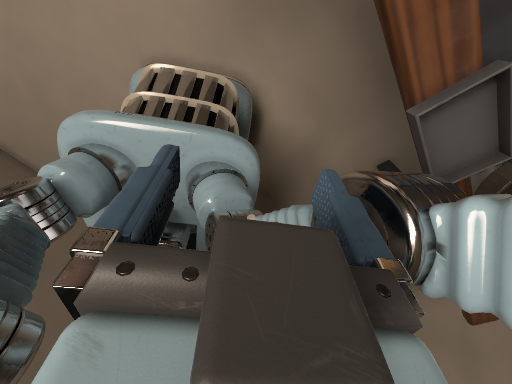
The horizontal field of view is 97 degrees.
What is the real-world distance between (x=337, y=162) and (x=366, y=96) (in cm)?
32.7

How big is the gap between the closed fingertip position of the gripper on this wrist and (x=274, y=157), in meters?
1.002

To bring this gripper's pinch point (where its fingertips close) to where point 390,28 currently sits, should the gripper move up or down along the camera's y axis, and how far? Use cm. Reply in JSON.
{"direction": "up", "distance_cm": 16.3}

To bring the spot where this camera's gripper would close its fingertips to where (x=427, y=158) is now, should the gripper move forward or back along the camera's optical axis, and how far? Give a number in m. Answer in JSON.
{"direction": "forward", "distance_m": 0.150}

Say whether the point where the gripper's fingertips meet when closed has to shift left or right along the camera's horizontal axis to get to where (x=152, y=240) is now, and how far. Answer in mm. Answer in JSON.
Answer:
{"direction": "left", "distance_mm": 47}

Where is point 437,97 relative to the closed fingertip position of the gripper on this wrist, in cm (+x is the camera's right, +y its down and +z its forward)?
(22.0, -10.1, 11.4)

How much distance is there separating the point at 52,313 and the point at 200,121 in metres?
1.046

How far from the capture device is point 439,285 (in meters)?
0.134

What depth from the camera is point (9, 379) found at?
0.568 feet

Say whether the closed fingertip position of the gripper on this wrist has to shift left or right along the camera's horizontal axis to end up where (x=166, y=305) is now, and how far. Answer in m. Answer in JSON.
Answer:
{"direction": "left", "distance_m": 0.019}

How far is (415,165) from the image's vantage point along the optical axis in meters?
1.187

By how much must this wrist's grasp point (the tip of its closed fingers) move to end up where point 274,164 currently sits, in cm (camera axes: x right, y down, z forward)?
(9.9, -12.9, 100.9)

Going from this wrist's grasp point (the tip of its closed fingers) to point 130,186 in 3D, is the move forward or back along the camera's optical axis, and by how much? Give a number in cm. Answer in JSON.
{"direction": "back", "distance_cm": 5.3}

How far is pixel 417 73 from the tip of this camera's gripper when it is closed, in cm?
25.0

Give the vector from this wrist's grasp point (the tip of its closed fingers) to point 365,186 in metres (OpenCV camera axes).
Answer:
(0.081, 0.008, 0.002)

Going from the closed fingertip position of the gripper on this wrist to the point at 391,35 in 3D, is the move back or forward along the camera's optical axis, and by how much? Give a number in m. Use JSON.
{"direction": "forward", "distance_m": 0.091}

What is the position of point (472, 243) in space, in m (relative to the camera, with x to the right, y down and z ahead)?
(0.113, 0.027, 0.119)

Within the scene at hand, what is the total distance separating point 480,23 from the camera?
238 millimetres

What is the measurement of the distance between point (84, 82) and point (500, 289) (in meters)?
1.245

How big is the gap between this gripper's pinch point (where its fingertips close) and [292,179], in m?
1.087
